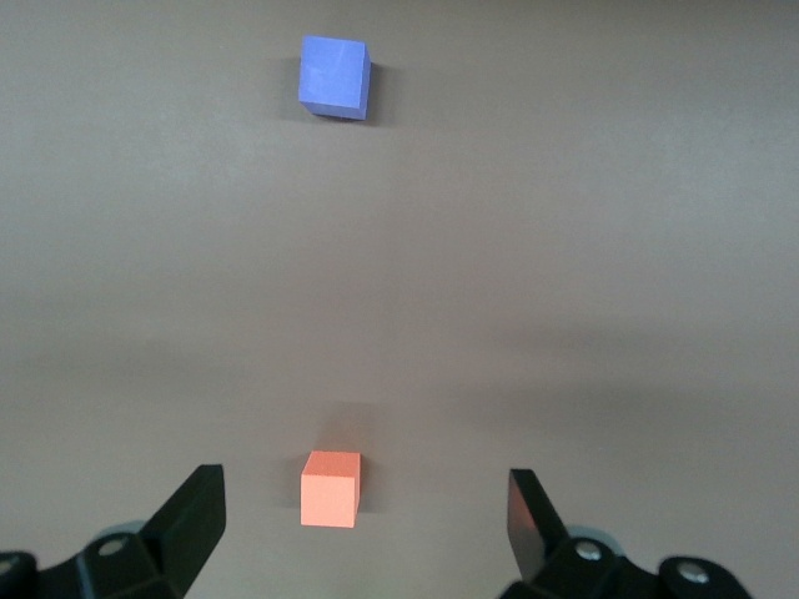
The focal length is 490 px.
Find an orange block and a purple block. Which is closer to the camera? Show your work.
Orange block: pixel (331, 487), depth: about 52.9 cm
Purple block: pixel (333, 77), depth: about 45.0 cm
Compare the depths: 45.0 < 52.9
Closer: purple block
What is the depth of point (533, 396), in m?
0.566
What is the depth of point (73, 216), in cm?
53.6
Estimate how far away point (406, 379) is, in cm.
56.5
